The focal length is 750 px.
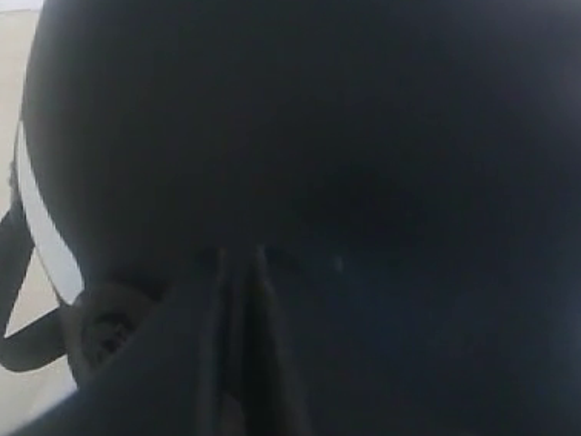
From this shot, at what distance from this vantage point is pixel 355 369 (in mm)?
82

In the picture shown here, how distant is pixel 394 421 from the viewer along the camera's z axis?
71mm

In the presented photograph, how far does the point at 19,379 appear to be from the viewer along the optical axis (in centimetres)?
49.2

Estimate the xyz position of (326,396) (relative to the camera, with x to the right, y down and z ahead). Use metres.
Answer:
(0.003, 0.017, 0.075)

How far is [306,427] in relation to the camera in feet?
0.227

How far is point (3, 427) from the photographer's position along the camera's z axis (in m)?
0.473

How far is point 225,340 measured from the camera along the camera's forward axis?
0.096 metres

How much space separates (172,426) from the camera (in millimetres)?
67

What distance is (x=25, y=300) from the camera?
522 mm

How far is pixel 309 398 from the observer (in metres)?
0.075
